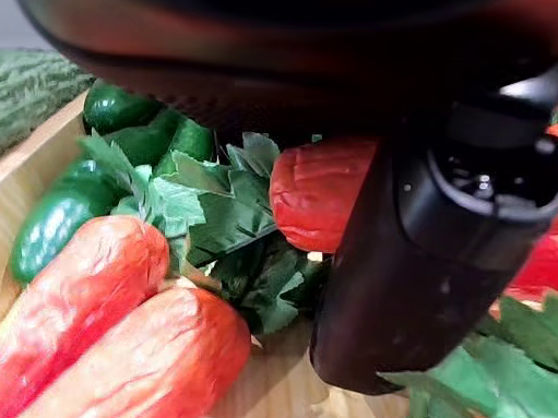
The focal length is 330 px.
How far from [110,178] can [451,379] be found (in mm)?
192

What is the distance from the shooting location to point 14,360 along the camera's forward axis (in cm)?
11.1

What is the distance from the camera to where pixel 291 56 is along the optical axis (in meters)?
0.047

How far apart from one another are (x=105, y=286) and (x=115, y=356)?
0.039m

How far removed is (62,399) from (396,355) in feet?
0.293

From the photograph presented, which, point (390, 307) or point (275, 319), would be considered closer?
point (390, 307)

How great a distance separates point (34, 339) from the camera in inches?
4.55

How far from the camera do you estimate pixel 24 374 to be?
10.9cm

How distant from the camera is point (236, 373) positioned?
4.25 inches

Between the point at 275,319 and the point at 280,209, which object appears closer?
the point at 280,209

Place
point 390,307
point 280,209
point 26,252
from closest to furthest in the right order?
1. point 390,307
2. point 280,209
3. point 26,252

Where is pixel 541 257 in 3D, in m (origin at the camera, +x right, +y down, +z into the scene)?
(0.079, 0.014, 0.091)

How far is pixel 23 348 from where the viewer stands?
4.47 inches

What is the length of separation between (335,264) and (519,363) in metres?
0.053

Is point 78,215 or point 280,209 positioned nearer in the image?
point 280,209

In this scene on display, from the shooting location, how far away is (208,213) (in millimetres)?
126

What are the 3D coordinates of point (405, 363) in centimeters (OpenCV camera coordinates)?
(2.9, 3.6, 7.1)

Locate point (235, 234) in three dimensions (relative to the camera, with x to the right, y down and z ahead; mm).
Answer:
(-15, 9, 125)

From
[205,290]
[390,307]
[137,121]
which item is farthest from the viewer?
[137,121]

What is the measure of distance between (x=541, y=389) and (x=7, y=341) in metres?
0.157

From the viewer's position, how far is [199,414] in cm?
9.9

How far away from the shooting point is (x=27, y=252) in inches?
6.46

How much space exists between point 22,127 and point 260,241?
0.607 feet
